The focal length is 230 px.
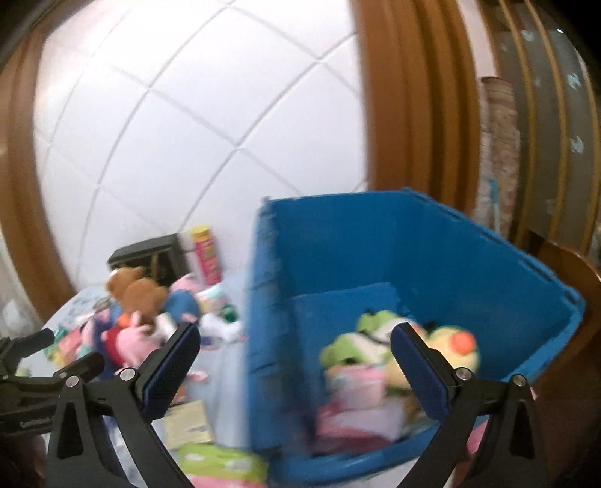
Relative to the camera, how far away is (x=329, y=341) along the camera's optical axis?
0.537 m

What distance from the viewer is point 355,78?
0.615m

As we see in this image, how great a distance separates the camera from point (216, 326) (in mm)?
539

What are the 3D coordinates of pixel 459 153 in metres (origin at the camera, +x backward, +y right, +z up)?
(-0.648, 0.619, 0.389)

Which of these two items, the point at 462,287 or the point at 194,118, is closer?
the point at 462,287

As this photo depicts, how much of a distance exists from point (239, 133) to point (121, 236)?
631 mm

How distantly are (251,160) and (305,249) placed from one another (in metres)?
0.362

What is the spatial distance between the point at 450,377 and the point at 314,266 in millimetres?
604

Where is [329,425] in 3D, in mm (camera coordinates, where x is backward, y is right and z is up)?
(-265, 49, -242)

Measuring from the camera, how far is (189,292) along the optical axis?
62.1cm

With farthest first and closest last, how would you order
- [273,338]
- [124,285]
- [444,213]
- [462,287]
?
[124,285]
[444,213]
[462,287]
[273,338]

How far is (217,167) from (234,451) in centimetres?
78.4

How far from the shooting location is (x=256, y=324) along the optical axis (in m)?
0.206

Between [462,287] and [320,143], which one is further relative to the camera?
[320,143]

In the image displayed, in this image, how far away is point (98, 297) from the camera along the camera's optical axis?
73.9 centimetres

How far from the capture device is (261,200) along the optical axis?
0.791 metres

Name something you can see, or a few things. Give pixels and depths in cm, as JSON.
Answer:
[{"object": "blue crate", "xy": [431, 262], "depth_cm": 48.4}, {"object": "green plush", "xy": [360, 338], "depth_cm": 40.4}]

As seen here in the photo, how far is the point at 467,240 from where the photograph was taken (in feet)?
1.177
